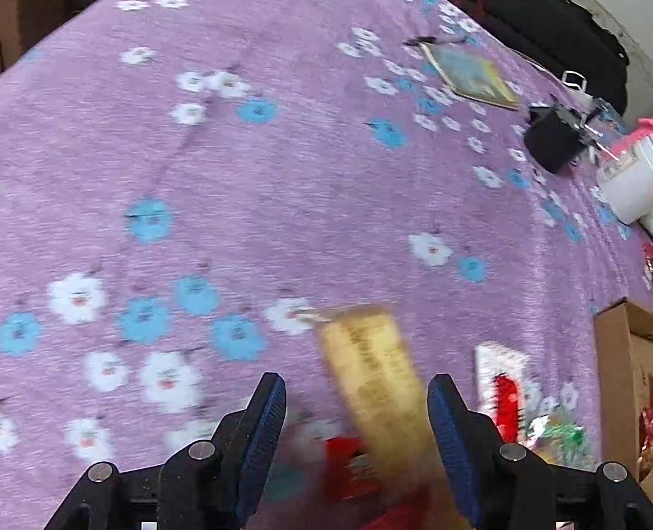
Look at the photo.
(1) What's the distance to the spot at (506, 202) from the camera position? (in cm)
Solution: 24.9
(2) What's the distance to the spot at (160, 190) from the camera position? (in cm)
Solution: 16.2
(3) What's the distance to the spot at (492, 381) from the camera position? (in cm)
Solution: 16.6
